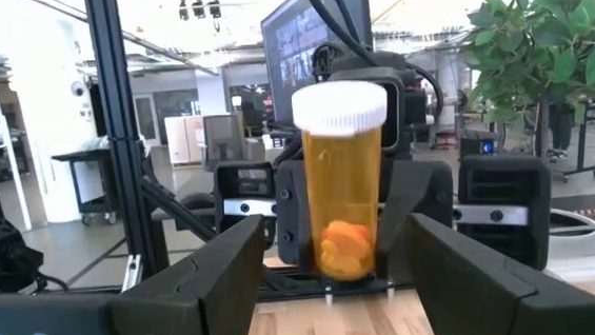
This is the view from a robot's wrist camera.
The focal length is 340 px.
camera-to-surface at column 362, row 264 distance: 11.3 cm
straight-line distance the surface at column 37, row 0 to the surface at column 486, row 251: 471.0 cm
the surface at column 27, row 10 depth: 353.7 cm
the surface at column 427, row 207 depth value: 15.6 cm
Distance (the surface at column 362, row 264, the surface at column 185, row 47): 490.4 cm
